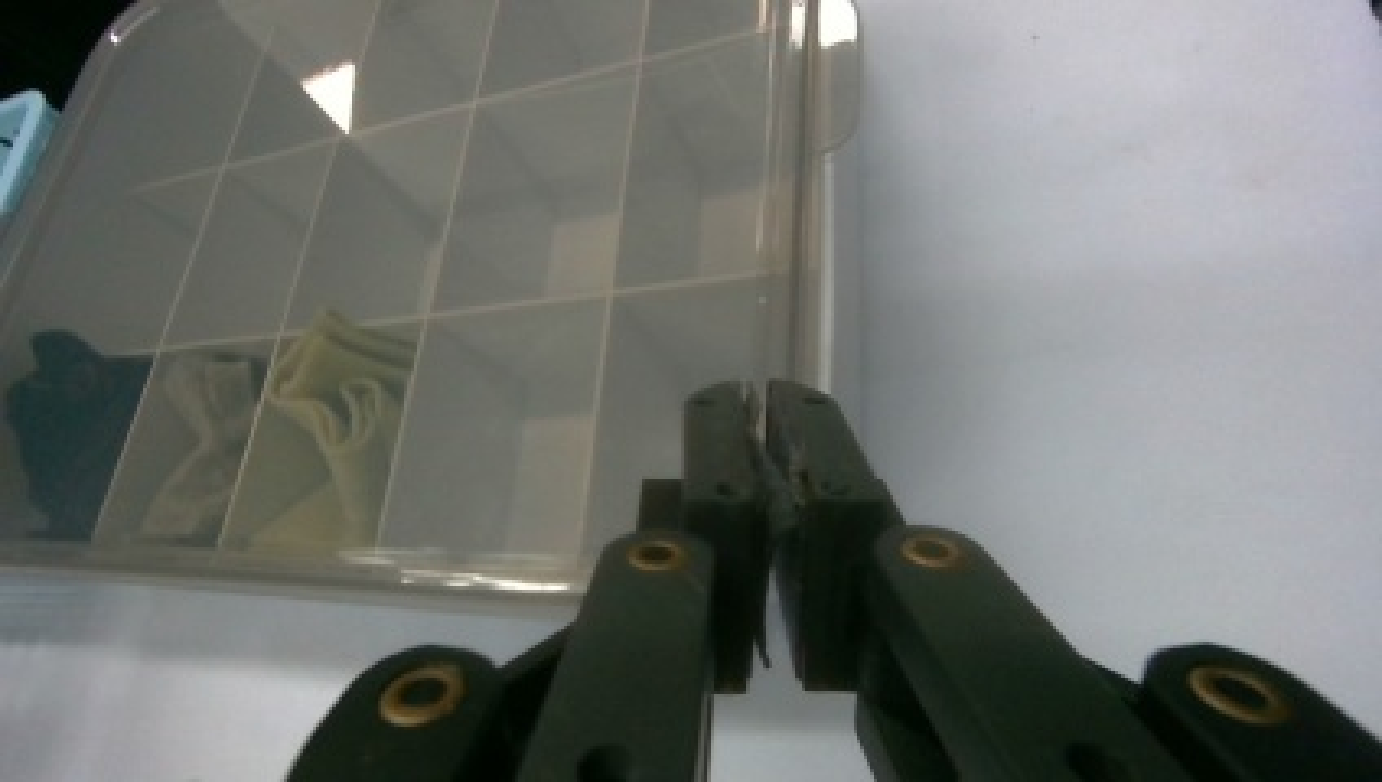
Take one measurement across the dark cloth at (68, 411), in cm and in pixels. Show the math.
True size ≈ 6.0 cm
Opposite edges: (36, 509), (90, 345)
Size in the image = √((90 - 36)² + (509 - 345)²) = 173 px
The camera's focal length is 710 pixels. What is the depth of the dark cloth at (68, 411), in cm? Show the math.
Distance from the camera = focal length · true size / size in the image = 710 · 6.0 / 173 = 24.6 cm
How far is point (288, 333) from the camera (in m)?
0.230
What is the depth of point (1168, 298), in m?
0.192
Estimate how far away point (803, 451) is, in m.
0.085
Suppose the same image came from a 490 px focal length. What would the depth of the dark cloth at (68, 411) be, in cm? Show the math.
Distance from the camera = focal length · true size / size in the image = 490 · 6.0 / 173 = 17.0 cm
